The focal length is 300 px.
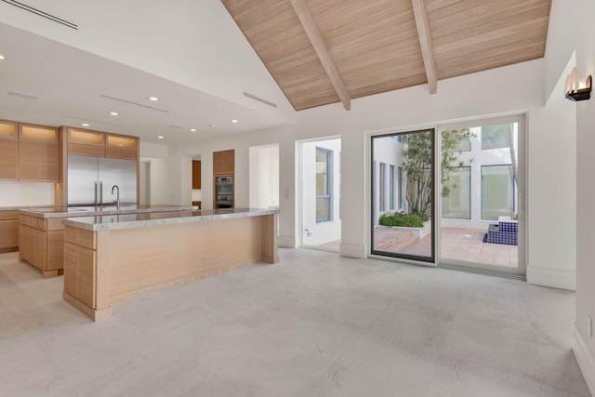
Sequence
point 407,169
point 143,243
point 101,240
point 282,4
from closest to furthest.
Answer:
point 101,240
point 143,243
point 282,4
point 407,169

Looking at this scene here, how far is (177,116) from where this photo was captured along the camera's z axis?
17.5 feet

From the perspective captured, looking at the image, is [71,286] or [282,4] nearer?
[71,286]

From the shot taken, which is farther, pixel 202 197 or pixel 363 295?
pixel 202 197

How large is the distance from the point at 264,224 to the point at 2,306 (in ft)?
10.4

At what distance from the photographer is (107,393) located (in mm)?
1714

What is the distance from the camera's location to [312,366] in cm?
200

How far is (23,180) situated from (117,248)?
4468mm

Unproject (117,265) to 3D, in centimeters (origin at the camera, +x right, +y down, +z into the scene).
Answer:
(-184, 69, 306)

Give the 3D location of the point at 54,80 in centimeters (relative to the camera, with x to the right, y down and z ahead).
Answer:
(-294, -143, 362)

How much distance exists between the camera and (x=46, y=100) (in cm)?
440

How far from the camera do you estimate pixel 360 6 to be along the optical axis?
3.82m

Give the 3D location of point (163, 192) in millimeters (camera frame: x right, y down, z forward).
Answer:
(-3952, -164, 8789)

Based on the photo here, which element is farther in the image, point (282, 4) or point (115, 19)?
point (282, 4)

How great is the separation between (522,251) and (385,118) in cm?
274

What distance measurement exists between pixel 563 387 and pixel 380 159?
12.8ft

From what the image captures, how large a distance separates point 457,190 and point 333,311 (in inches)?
115

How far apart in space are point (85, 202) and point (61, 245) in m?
2.51

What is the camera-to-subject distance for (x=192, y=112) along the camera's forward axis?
5.05 m

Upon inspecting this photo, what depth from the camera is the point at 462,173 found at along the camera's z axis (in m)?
4.50

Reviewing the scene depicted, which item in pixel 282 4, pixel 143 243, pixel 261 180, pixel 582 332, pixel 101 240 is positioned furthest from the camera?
pixel 261 180

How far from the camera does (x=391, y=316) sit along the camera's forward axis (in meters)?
2.80

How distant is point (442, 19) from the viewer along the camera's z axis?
3.70 m
